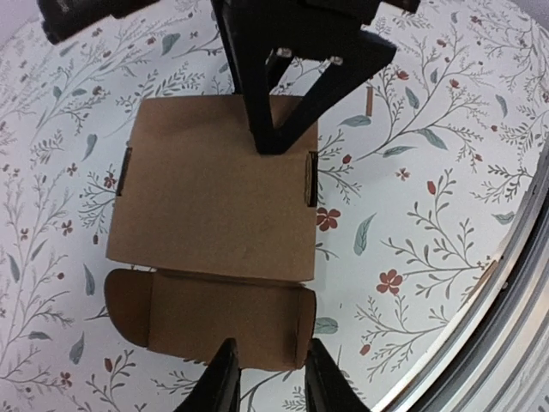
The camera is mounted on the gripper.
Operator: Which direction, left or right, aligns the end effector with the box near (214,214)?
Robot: left
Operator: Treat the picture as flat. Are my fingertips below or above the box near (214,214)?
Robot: below
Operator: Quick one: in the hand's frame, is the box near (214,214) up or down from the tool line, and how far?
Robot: up by 2.1 cm
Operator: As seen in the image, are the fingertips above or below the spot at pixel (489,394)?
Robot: above
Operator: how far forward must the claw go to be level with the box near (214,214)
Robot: ~6.5 cm
